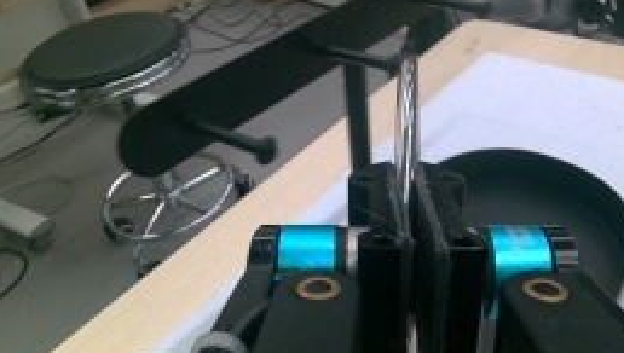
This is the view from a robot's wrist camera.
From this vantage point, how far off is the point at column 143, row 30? About 107.0cm
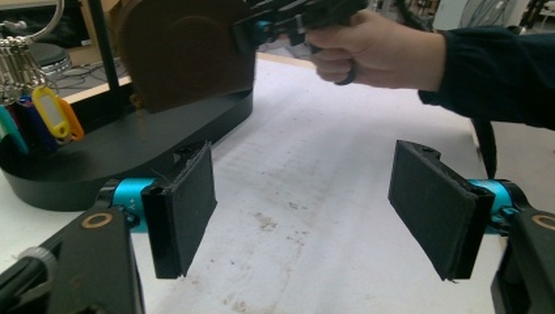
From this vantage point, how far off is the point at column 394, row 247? About 21.6cm
